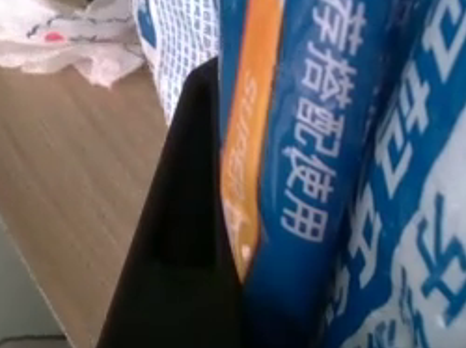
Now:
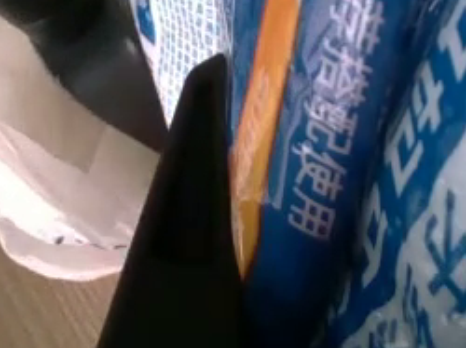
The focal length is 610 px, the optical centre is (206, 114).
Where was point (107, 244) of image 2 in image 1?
[61, 37]
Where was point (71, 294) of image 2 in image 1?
[24, 90]
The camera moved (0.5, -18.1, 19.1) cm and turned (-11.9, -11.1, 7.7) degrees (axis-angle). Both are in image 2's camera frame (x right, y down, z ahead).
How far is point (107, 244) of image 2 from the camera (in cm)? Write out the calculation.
Same point in image 1: (61, 37)
Lens distortion: small
Without the rotation = (61, 37) rotated by (11.9, 11.1, -7.7) degrees = (160, -80)
Disparity in y = -80 - 244 = -324 px
Pixels from centre = -80 - 114 = -194 px
Depth = (focal length * move down - pixels from centre * move ahead) / disparity = (610 * (-18.1) - (-194) * 19.1) / (-324) = (-11041 - (-3705.4)) / (-324) = -7335.6 / (-324) = 22.6 cm
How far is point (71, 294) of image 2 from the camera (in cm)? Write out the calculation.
Same point in image 1: (24, 90)
Lens distortion: small
Without the rotation = (24, 90) rotated by (11.9, 11.1, -7.7) degrees = (134, -20)
Disparity in y = -20 - 294 = -314 px
Pixels from centre = -20 - 114 = -134 px
Depth = (focal length * move down - pixels from centre * move ahead) / disparity = (610 * (-18.1) - (-134) * 19.1) / (-314) = (-11041 - (-2559.4)) / (-314) = -8481.6 / (-314) = 27.0 cm
